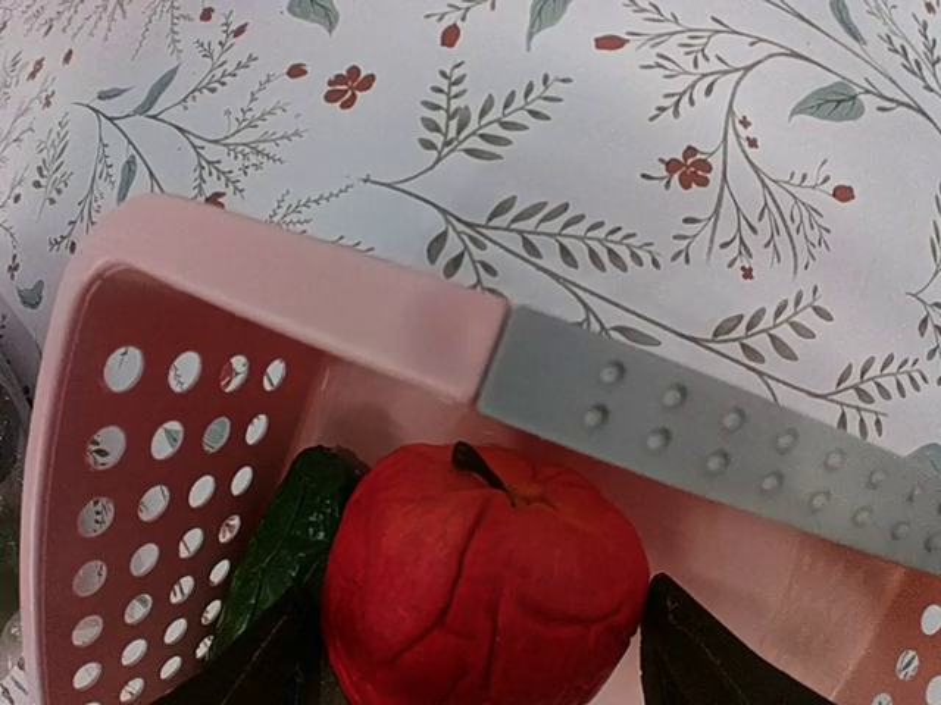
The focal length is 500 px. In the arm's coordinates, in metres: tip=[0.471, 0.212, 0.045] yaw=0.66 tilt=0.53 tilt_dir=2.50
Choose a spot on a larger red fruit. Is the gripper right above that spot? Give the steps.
Larger red fruit: at (488, 579)
Going straight down, the gripper lands at: (479, 604)
Offset right in the picture ≈ 0.006 m
Offset up in the picture ≈ 0.017 m
Picture right, in the arm's axes = (cos(yaw), sin(yaw)) = (cos(0.66), sin(0.66)) = (0.790, 0.613)
Picture up, in the arm's axes = (-sin(yaw), cos(yaw)) = (-0.613, 0.790)
Move = offset right × picture right + offset up × picture up = 0.006 × (0.790, 0.613) + 0.017 × (-0.613, 0.790) = (-0.006, 0.017) m
Goal = tip + move = (0.471, 0.212) + (-0.006, 0.017) = (0.465, 0.229) m
Length of the move = √((-0.006)² + 0.017²) = 0.018 m
Lined up (within 0.02 m)? 0.018 < 0.02, so yes
